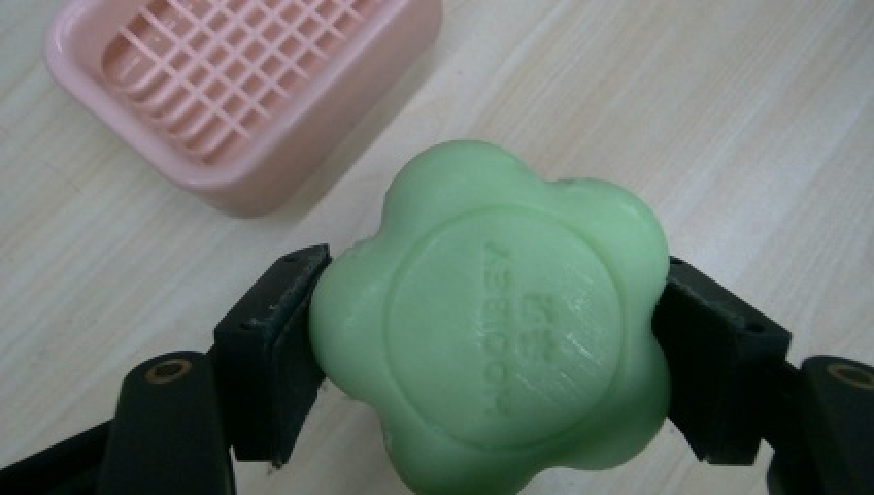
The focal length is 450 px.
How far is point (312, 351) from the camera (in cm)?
8.0
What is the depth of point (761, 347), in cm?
6.6
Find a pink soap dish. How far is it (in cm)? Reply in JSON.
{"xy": [231, 85], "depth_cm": 16.0}
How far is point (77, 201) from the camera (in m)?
0.167
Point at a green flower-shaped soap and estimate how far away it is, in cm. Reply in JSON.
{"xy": [481, 314], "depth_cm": 6.9}
